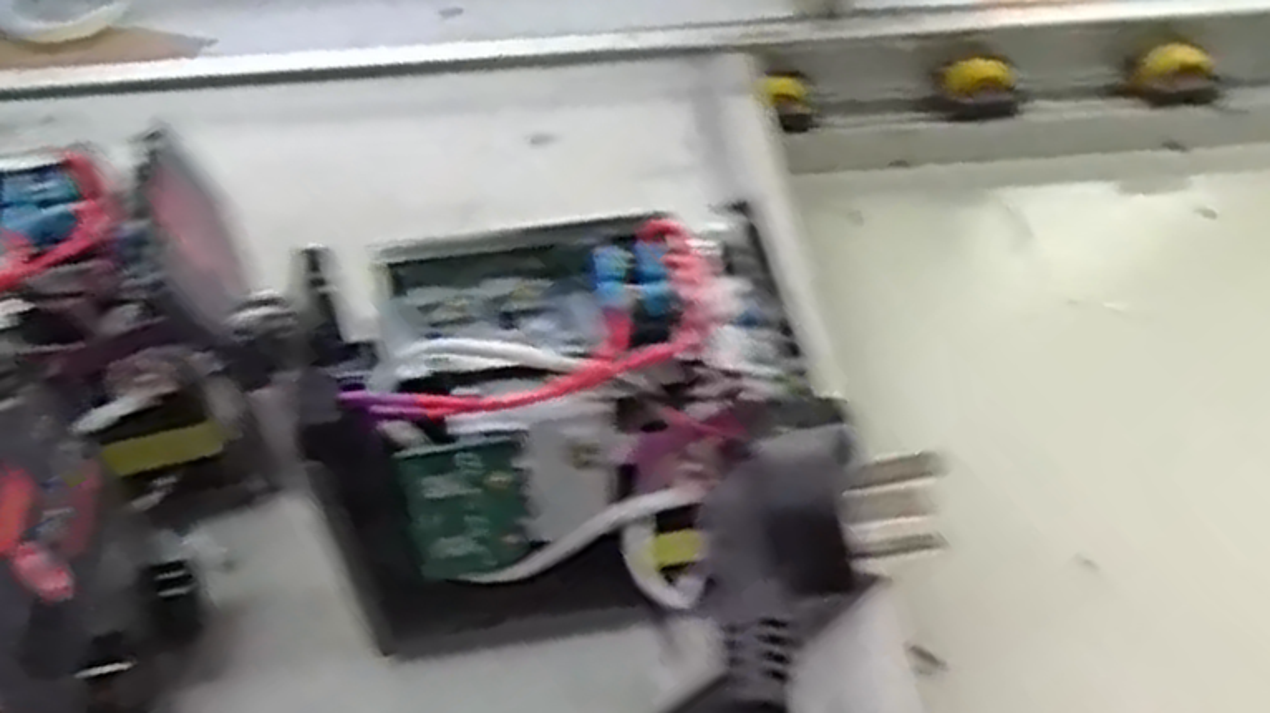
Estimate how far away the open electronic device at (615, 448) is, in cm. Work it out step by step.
Endpoints: (295, 414), (845, 414)
Actual span ≈ 24.5 cm
Apparent span = 845 - 295 = 550 px
Focal length ≈ 1240 px
Distance from the camera = focal length × actual span / apparent span = 1240 × 24.5 / 550 = 55.2 cm
